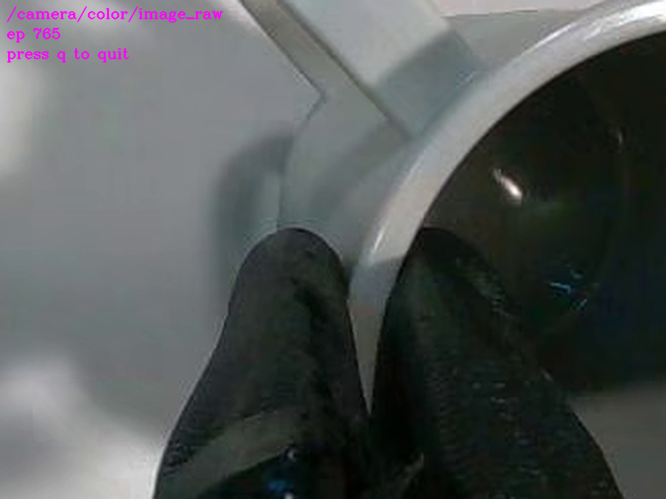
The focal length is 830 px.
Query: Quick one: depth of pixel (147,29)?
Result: ~18.2 cm.
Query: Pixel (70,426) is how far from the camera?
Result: ~19.4 cm.
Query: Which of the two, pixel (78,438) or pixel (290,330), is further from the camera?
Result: Pixel (78,438).
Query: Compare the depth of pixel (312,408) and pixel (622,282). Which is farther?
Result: Pixel (622,282).
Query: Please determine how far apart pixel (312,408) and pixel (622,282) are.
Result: ~10.7 cm.
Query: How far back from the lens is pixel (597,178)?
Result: ~15.2 cm.
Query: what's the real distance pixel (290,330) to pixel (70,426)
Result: ~14.1 cm.
